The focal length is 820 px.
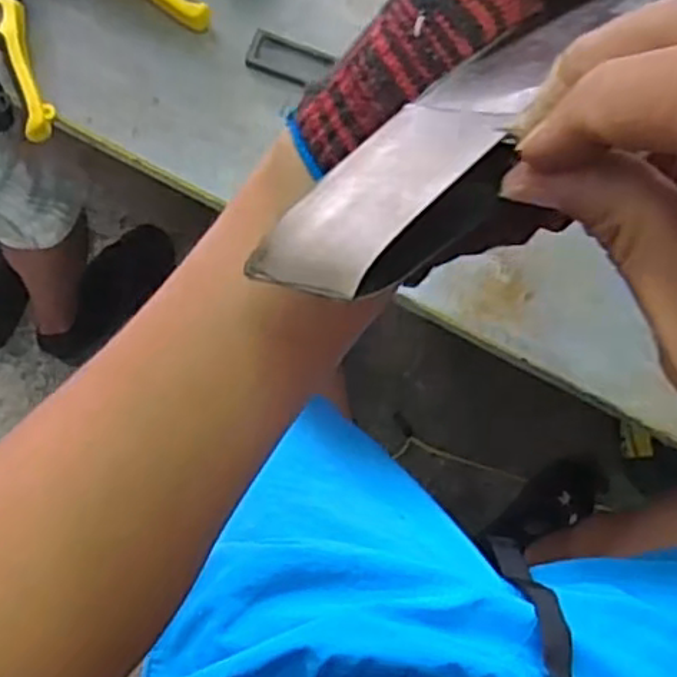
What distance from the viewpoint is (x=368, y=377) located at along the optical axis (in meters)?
1.276

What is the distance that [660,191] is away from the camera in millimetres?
177

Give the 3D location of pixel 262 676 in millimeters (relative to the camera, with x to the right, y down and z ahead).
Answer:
(-42, 191, 445)

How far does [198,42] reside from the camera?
646mm

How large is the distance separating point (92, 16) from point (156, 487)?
0.490 m

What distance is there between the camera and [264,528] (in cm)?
54.2

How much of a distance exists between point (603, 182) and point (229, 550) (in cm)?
39.4

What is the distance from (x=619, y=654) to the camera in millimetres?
522

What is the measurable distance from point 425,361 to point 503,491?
0.827ft

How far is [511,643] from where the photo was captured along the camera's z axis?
1.533 ft

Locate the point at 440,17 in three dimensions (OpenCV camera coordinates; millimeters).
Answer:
(29, -88, 238)

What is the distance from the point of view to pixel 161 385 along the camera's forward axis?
266 mm

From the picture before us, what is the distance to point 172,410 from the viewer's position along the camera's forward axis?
0.266 m

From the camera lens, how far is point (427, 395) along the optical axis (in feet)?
4.349

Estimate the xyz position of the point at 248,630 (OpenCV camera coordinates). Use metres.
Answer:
(-0.053, 0.175, 0.474)
